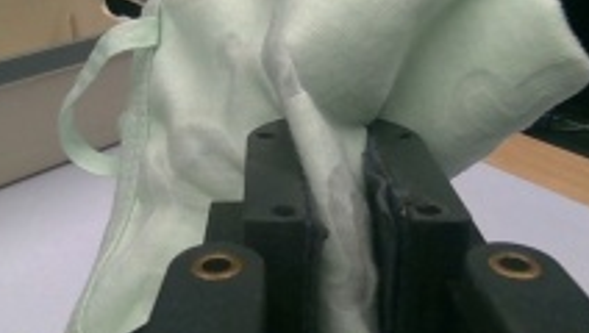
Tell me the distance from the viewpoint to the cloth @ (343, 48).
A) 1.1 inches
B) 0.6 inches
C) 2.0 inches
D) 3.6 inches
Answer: D
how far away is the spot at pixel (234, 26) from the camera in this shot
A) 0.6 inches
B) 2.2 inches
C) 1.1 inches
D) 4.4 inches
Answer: D
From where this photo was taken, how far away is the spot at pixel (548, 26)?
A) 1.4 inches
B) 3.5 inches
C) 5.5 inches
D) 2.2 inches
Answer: B
